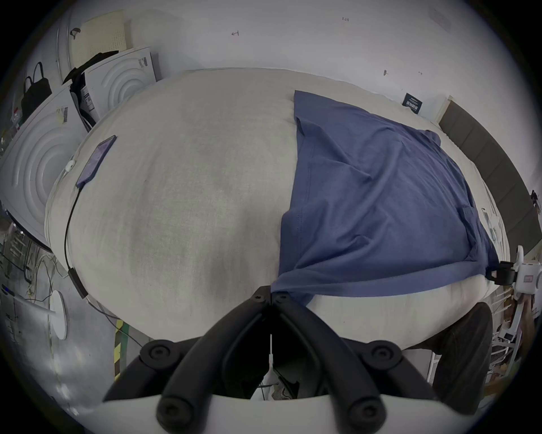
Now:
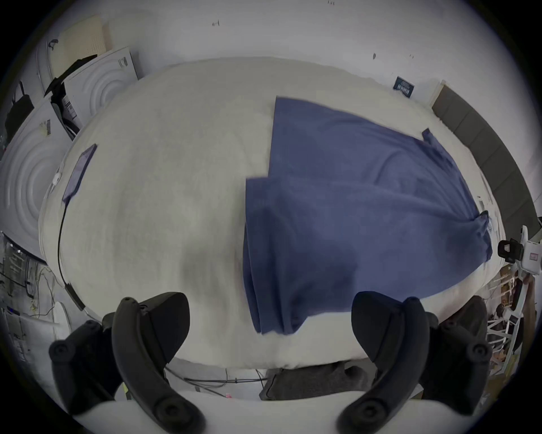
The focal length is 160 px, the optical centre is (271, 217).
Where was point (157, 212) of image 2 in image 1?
[186, 199]
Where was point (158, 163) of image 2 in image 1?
[188, 155]
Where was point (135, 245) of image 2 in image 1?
[158, 228]
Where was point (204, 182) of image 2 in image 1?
[235, 176]
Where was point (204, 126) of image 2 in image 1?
[235, 127]
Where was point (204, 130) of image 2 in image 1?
[235, 131]
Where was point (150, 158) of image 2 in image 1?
[179, 149]
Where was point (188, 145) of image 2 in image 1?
[219, 142]
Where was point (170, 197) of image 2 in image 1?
[201, 187]
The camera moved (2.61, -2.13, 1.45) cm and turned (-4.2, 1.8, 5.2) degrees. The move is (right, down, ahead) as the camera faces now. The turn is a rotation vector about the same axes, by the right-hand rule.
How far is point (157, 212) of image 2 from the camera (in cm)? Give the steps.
Match in image 1: (186, 199)
Lens distortion: too large to triangulate
Depth by eye ≈ 18.0 cm
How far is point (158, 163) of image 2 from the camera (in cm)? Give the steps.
Match in image 1: (188, 155)
Lens distortion: too large to triangulate
Depth by eye ≈ 21.3 cm
